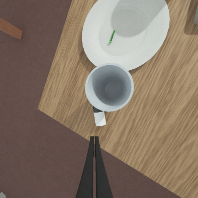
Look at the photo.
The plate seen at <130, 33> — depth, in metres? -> 0.221 metres
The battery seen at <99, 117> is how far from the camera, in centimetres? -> 22.8 centimetres
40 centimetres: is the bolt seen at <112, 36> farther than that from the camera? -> no
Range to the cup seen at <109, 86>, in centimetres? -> 23.9 centimetres
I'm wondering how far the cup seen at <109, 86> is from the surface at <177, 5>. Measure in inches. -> 8.2 inches
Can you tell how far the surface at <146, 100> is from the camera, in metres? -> 0.227 metres
